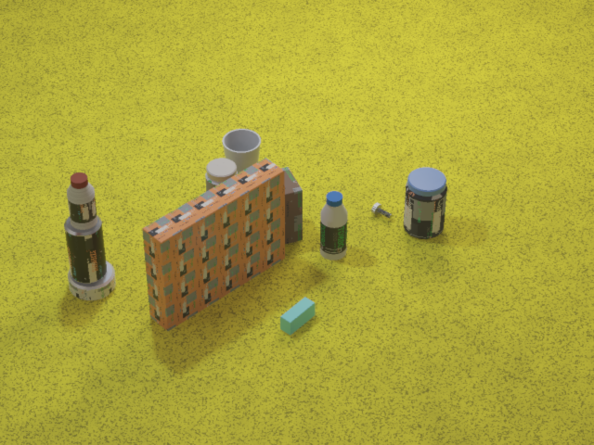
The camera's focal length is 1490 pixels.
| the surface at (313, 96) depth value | 318 cm |
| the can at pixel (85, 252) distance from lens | 264 cm |
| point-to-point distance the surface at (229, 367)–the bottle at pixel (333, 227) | 34 cm |
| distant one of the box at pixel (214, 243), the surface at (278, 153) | The surface at (278, 153) |
